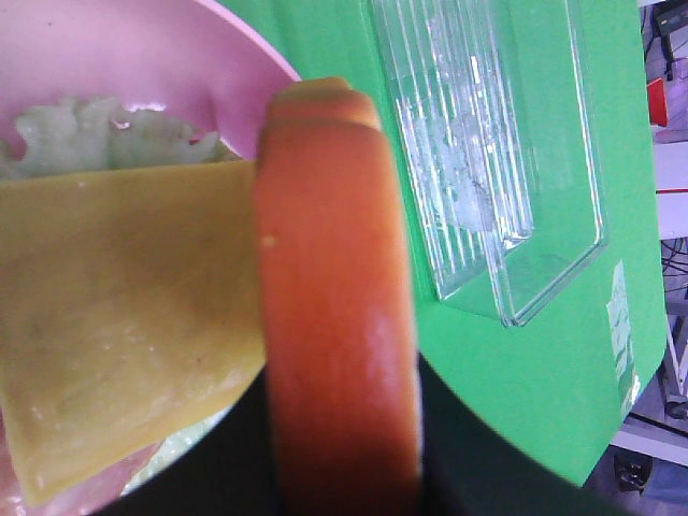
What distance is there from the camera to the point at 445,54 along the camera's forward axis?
303 mm

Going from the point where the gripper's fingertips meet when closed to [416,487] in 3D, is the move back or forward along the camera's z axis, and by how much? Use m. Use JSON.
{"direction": "back", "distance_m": 0.052}

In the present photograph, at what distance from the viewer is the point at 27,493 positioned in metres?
0.136

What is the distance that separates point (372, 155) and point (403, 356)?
0.027 meters

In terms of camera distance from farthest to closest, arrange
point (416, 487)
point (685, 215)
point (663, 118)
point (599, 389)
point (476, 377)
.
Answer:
point (663, 118)
point (685, 215)
point (599, 389)
point (476, 377)
point (416, 487)

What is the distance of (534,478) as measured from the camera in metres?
0.067

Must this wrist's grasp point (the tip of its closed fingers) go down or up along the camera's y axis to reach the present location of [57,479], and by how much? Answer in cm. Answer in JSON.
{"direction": "down", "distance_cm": 3.3}

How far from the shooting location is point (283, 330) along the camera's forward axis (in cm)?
6.7

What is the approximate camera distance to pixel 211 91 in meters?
0.191

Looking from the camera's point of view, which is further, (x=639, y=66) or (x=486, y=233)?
(x=639, y=66)

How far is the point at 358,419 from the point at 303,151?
35 millimetres

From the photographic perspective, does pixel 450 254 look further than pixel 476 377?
No

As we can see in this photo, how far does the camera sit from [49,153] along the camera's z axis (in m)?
0.144

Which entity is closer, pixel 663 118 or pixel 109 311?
pixel 109 311

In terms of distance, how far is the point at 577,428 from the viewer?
447 mm

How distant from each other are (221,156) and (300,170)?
4.56 inches

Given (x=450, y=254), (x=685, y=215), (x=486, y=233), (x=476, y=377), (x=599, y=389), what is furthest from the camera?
(x=685, y=215)

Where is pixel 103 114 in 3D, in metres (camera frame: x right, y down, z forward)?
(-0.069, -0.035, 0.154)

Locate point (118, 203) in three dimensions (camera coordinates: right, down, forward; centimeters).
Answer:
(-6.3, -0.9, 15.1)

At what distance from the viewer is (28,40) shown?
15.3 centimetres

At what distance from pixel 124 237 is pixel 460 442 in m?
0.113

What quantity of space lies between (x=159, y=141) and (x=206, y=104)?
32 mm

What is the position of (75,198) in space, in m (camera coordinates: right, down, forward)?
(-0.072, -0.010, 0.144)

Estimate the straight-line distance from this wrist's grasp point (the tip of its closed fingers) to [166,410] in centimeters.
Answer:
7.0

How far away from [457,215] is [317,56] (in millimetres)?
105

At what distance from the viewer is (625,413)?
0.522m

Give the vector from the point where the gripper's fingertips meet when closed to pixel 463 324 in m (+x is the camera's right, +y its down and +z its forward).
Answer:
(0.075, 0.024, 0.207)
